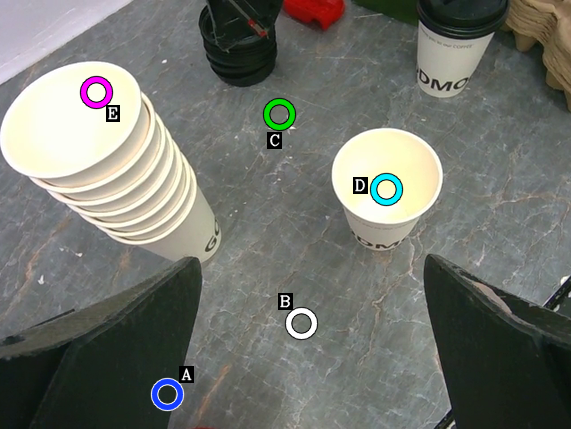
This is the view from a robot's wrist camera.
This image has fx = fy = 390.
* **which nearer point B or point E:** Point E.
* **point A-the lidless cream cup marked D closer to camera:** Point A.
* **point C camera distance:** 49 cm.
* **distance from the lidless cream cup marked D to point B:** 16 cm.
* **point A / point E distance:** 21 cm.
